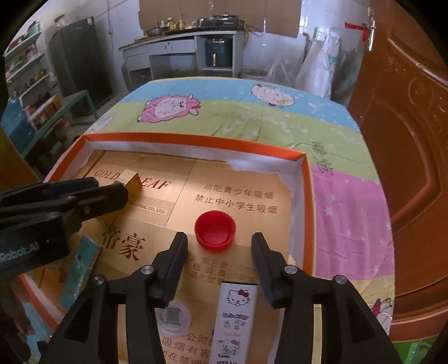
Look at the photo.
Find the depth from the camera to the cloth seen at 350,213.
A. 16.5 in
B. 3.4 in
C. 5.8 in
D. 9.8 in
C. 5.8 in
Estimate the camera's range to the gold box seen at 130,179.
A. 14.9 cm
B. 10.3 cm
A. 14.9 cm
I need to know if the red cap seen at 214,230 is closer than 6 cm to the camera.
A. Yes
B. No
B. No
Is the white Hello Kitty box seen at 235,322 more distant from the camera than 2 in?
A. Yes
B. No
A. Yes
